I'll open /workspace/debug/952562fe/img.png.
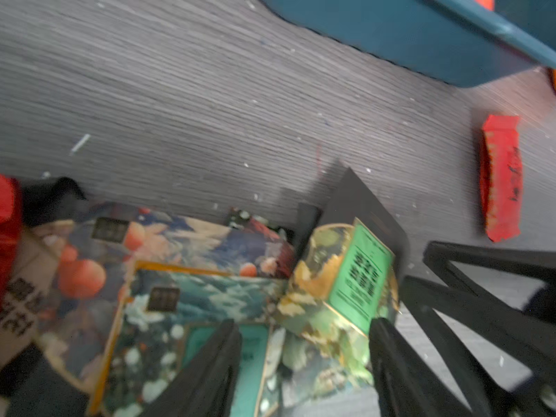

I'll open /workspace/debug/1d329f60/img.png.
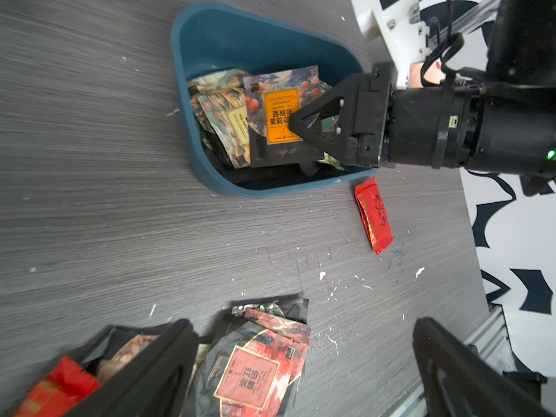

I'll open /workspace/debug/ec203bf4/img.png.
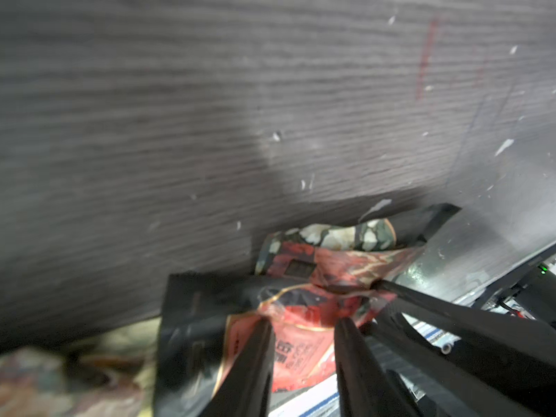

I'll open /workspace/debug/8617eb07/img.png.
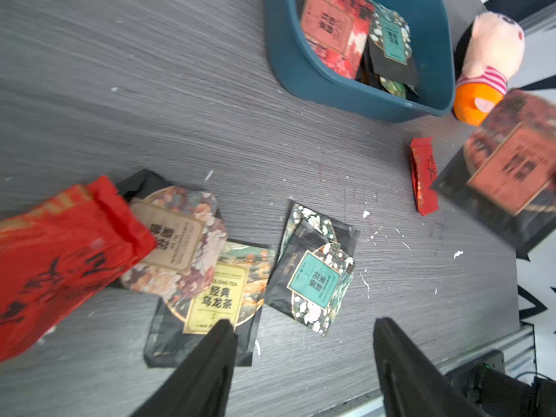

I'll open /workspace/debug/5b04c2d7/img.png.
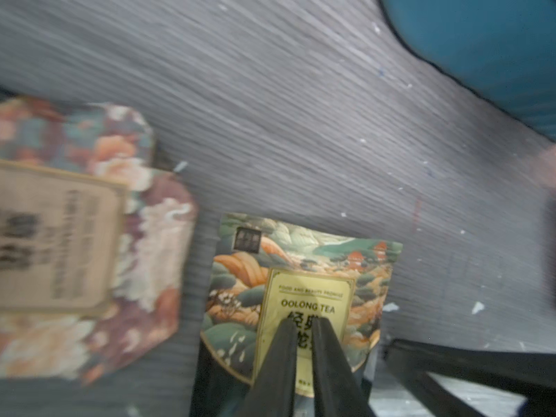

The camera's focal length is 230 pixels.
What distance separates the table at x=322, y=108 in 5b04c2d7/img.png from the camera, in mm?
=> 95 mm
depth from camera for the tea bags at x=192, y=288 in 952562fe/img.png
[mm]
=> 95 mm
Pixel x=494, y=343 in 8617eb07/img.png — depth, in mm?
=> 419 mm
